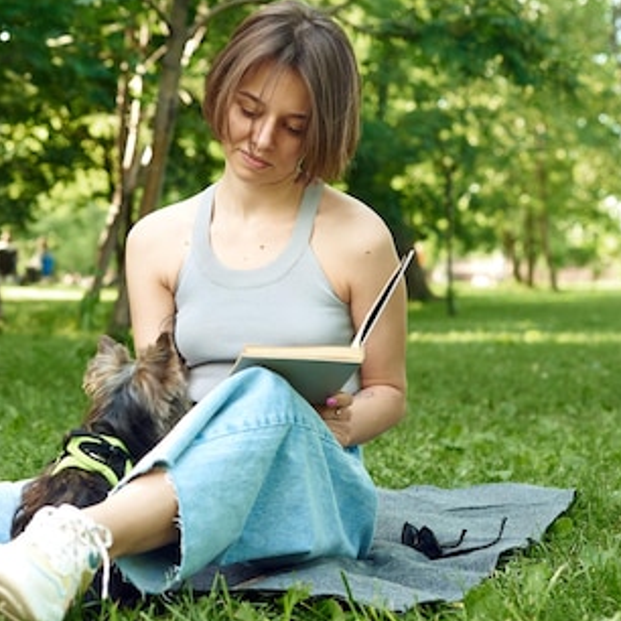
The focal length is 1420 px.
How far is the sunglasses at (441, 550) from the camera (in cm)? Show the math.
Endpoints: (400, 541), (502, 537)
Real size: about 27.7 cm
Apparent size = sqrt((502 - 400)^2 + (541 - 537)^2) = 102 px
Distance from the camera = focal length * real size / apparent size = 1420 * 27.7 / 102 = 385.6 cm
